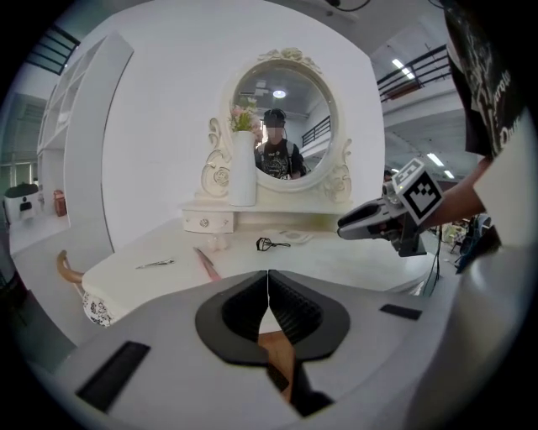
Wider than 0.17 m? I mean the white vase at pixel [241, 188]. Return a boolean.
False
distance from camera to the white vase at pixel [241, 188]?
About 38.4 cm
